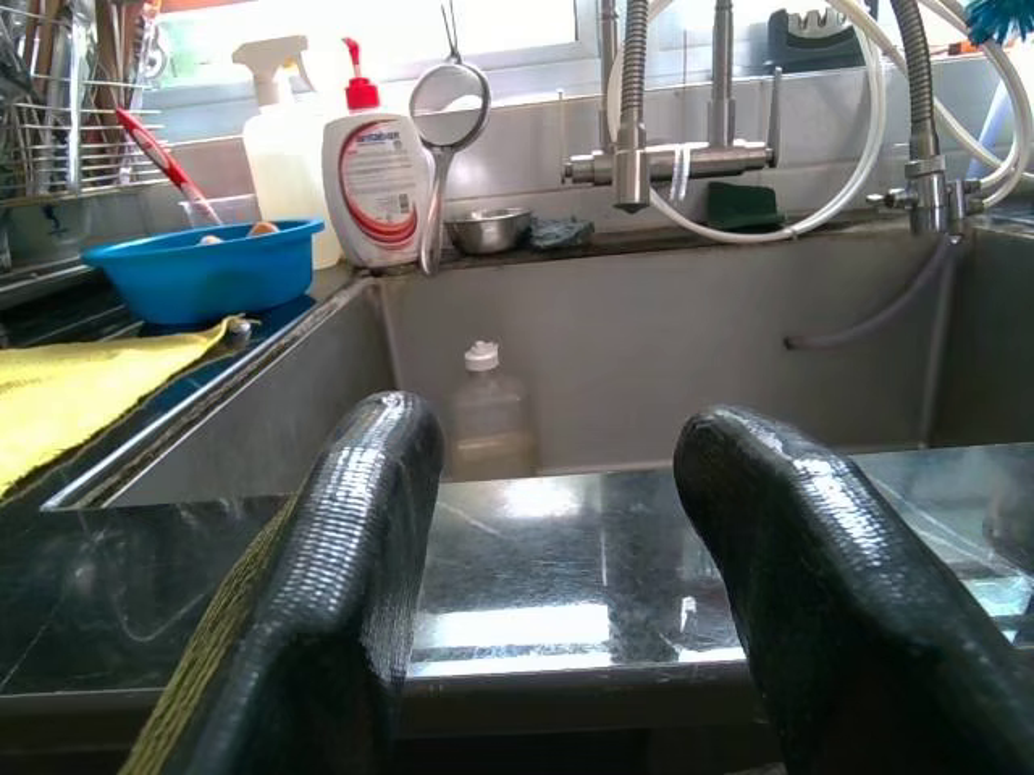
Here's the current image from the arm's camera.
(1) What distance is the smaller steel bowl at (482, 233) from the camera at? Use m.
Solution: The camera is 0.585 meters from the smaller steel bowl at (482, 233).
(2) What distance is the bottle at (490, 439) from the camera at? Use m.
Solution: The camera is 0.575 meters from the bottle at (490, 439).
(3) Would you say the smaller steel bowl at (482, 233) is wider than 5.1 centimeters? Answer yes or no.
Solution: no
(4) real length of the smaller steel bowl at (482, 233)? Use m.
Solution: It measures roughly 0.072 meters.
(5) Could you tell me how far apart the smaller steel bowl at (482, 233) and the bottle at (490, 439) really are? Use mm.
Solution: Around 186 millimeters.
